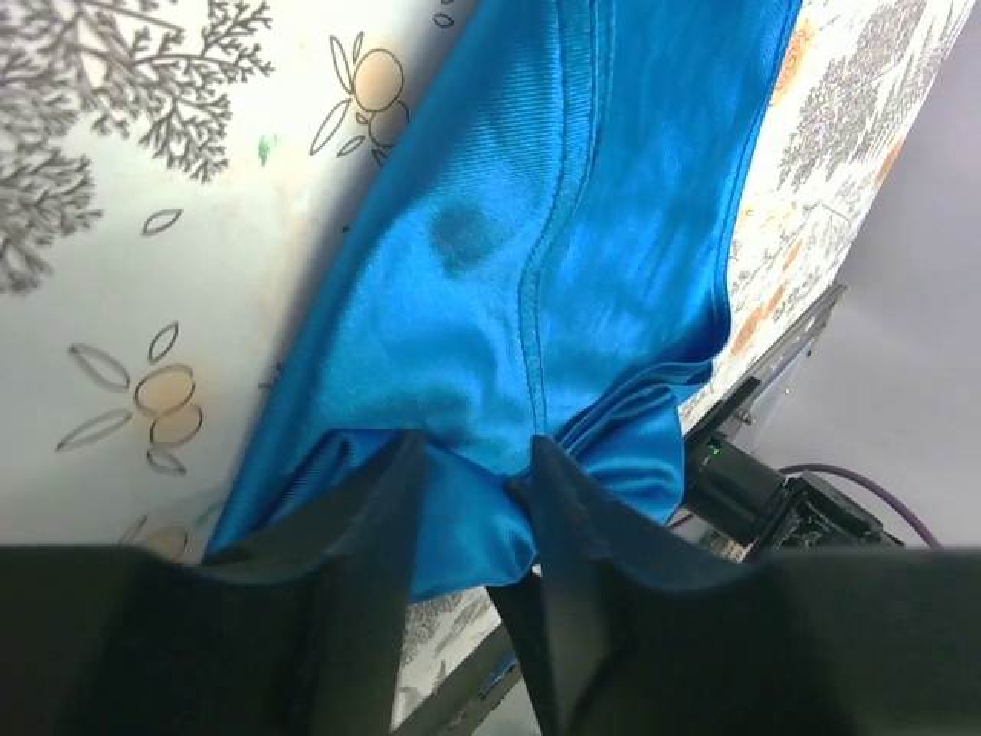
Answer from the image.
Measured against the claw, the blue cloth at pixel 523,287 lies right.
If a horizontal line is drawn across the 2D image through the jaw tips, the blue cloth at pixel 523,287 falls above it.
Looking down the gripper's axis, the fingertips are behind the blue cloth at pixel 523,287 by 3.4 centimetres.
